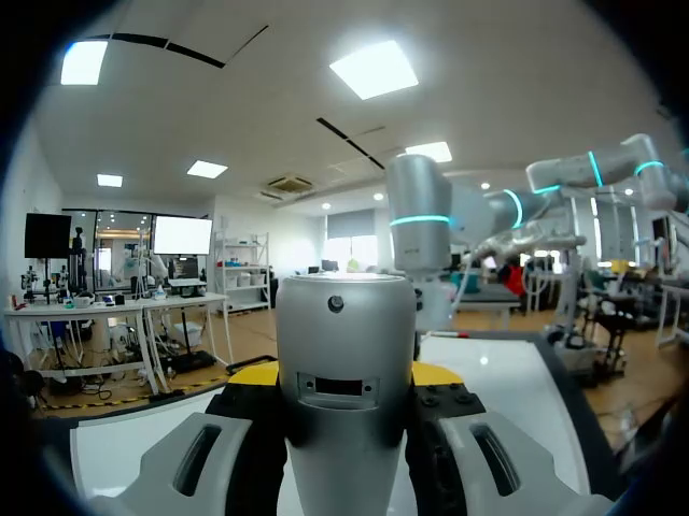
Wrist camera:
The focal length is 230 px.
Relative to the camera, is the spot at (524, 319) farther off than the probe @ (345, 324)?
[A] No
[B] Yes
Answer:
B
At what distance from the camera does the spot at (381, 368) appear?
[A] 0.02 m
[B] 0.04 m
[C] 0.12 m
[D] 0.07 m
Answer:
D
Find the distance between the spot at (365, 81) and the camera.
[A] 1.50 m
[B] 0.71 m
[C] 1.03 m
[D] 0.49 m
Answer:
A
Could you check which is nearer to the camera, the spot at (295, 297) or the spot at (180, 304)?
[A] the spot at (180, 304)
[B] the spot at (295, 297)
Answer:
B
Distance, the probe @ (345, 324) to the spot at (524, 319)?
[A] 27.25 m
[B] 4.28 m
[C] 7.93 m
[D] 14.70 m
Answer:
B
distance camera the spot at (319, 252)
[A] 6.35 m
[B] 3.29 m
Answer:
A
What's the z-distance of the spot at (341, 170) from the camera?
[A] 6.98 m
[B] 1.99 m
[C] 3.73 m
[D] 1.06 m
Answer:
C
